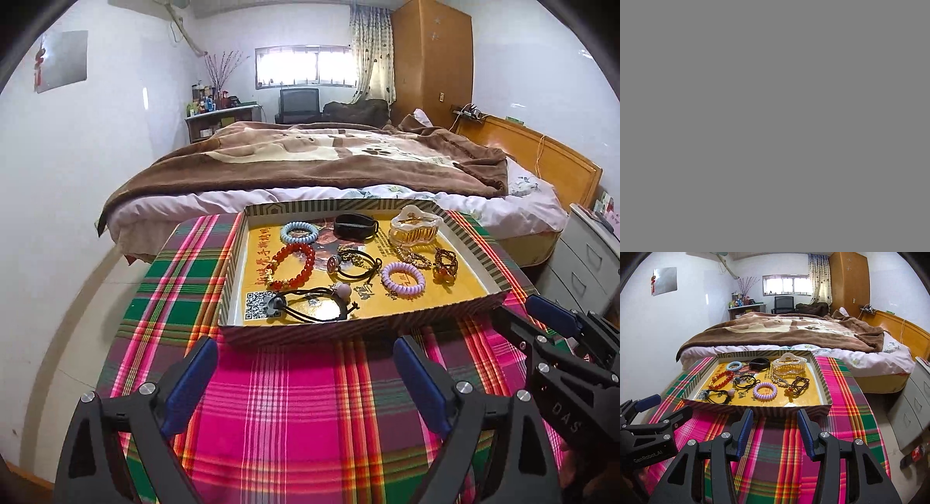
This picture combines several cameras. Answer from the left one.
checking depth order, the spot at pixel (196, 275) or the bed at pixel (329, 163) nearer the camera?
the spot at pixel (196, 275)
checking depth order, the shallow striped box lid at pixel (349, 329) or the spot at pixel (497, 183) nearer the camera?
the shallow striped box lid at pixel (349, 329)
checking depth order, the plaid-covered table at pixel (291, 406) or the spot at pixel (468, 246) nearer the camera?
the plaid-covered table at pixel (291, 406)
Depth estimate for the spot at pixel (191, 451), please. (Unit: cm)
12.8 cm
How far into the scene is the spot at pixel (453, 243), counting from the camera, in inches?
12.6 in
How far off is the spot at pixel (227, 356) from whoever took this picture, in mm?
199 mm
